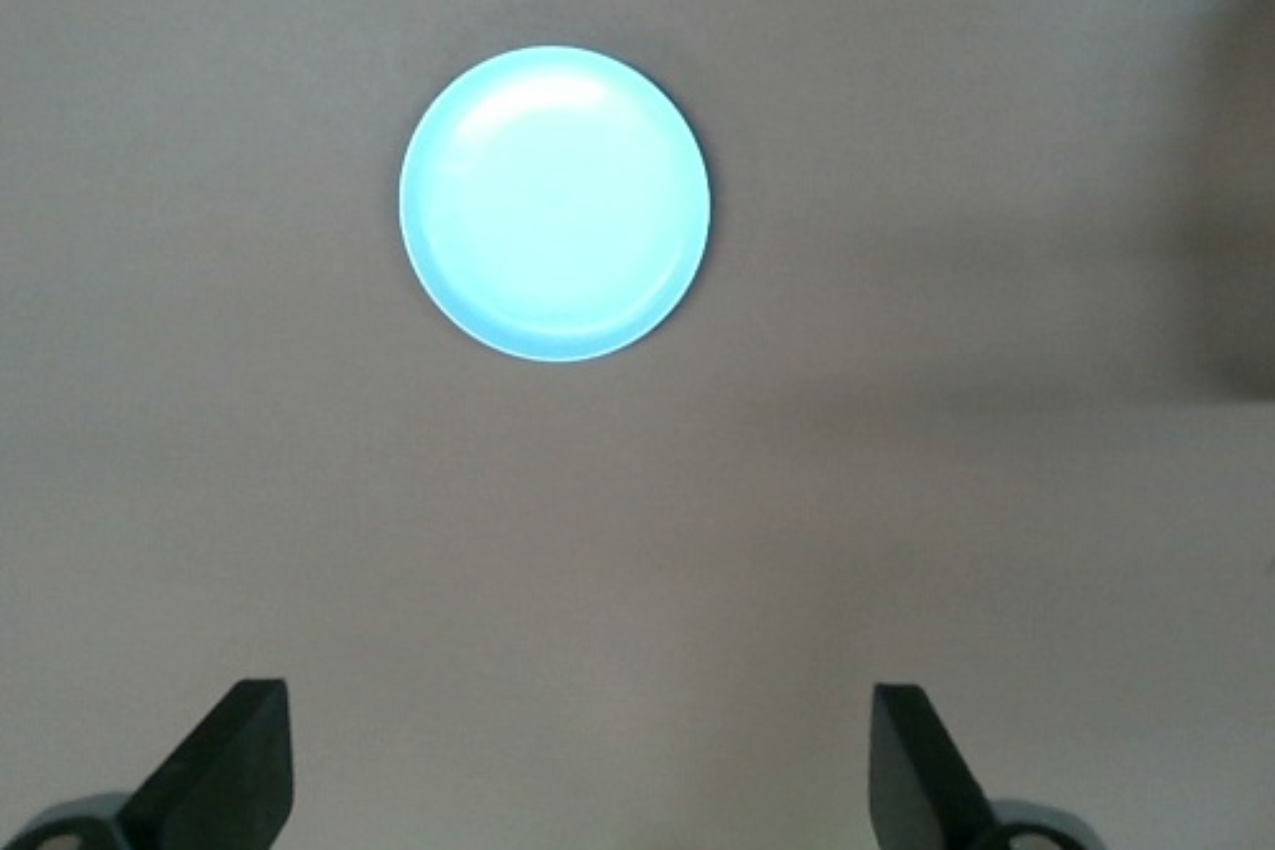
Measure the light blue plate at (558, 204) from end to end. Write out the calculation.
Real size ≈ 18.3 cm
Endpoints: (554, 47), (554, 360)
Size in the image = 360 - 47 = 313 px
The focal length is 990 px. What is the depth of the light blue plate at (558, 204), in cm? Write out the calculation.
Distance = focal length × real size / size in the image = 990 × 18.3 / 313 = 57.9 cm
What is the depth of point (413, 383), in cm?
63.1
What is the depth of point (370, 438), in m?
0.642
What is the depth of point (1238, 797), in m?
0.668
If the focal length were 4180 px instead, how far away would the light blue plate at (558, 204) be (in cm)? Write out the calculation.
Distance = focal length × real size / size in the image = 4180 × 18.3 / 313 = 244.4 cm
